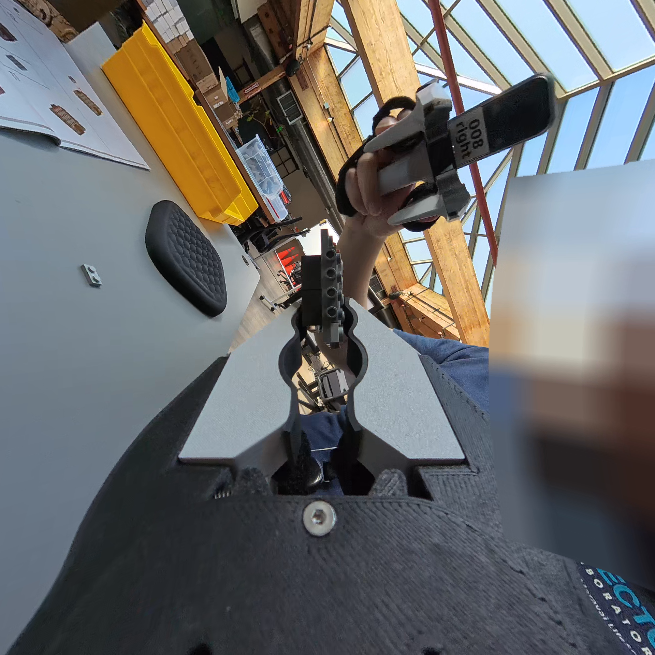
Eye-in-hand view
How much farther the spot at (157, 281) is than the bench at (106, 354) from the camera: 10 cm.
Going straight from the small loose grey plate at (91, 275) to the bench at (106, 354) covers 7 cm.
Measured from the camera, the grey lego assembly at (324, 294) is 12 cm away.
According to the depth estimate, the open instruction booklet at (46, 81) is 28 cm from the camera.
